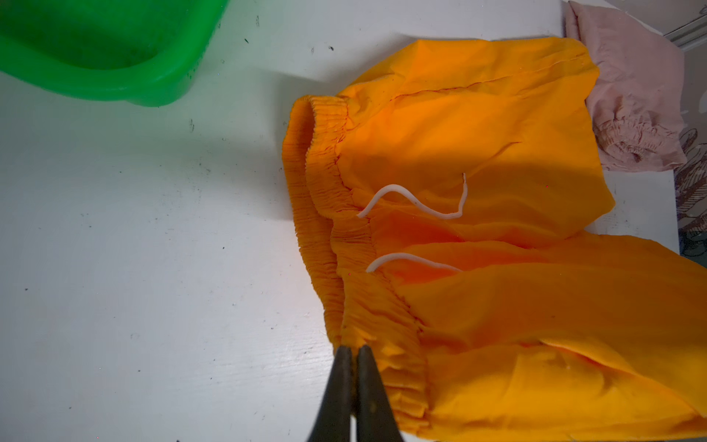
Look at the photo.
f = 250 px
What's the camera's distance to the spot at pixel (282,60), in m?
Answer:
Around 0.28 m.
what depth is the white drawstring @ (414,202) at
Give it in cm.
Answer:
I'd say 27 cm.
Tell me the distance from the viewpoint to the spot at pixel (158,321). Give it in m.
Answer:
Approximately 0.23 m.
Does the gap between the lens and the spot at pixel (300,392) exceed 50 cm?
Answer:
Nope.
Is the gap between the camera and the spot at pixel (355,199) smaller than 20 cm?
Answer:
Nope.
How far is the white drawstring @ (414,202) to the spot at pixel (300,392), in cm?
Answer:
That's roughly 22 cm.
